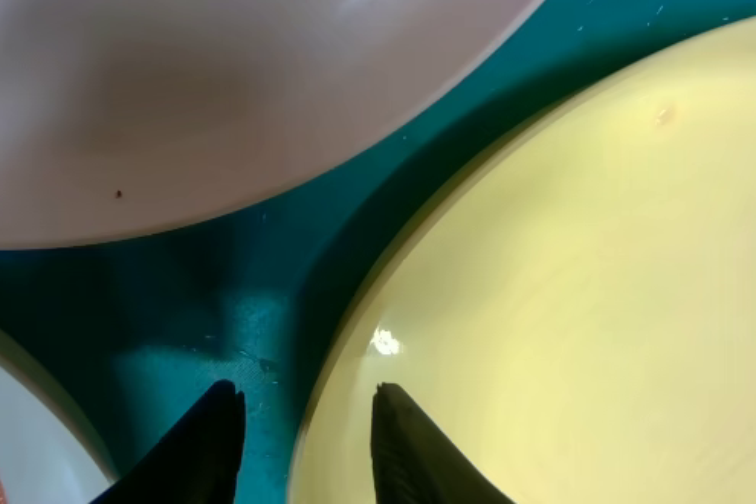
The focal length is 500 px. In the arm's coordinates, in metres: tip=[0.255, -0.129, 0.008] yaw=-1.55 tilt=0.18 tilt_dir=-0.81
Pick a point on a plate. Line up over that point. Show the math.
Plate: pixel (571, 313)
Spot straight below the gripper: (294, 364)
Error right in the picture ≈ 0.056 m
Error up in the picture ≈ 0.015 m
Picture right, in the arm's axes = (cos(yaw), sin(yaw)) = (cos(-1.55), sin(-1.55)) = (0.021, -1.000)
Picture up, in the arm's axes = (-sin(yaw), cos(yaw)) = (1.000, 0.021)
Move = error right × picture right + error up × picture up = 0.056 × (0.021, -1.000) + 0.015 × (1.000, 0.021) = (0.016, -0.056) m
Goal = tip + move = (0.255, -0.129) + (0.016, -0.056) = (0.271, -0.185) m
Length of the move = √(0.016² + (-0.056)²) = 0.058 m
Lined up before moving (within 0.02 m)? 0.058 ≥ 0.02, so no
